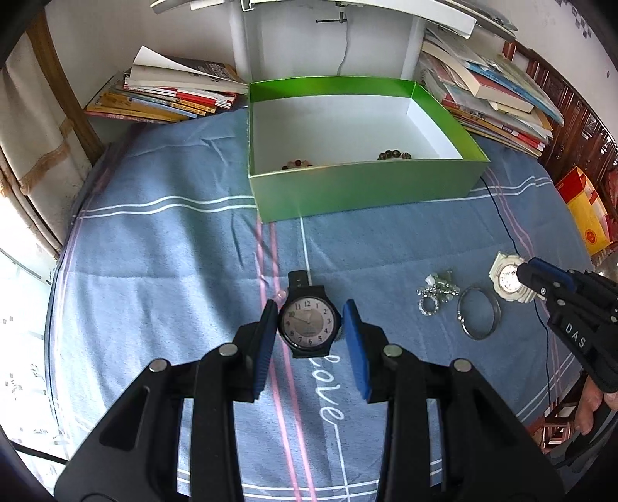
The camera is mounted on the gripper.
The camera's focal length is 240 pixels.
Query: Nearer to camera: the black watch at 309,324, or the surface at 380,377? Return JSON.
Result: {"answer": "surface at 380,377"}
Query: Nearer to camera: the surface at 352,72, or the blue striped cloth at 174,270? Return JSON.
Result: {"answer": "blue striped cloth at 174,270"}
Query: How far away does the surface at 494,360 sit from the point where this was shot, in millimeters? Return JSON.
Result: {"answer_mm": 173}
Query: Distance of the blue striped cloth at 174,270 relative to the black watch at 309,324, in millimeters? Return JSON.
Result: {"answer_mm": 176}
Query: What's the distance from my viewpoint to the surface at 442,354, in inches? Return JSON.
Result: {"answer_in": 7.2}
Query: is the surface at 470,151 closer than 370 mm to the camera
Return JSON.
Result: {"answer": true}
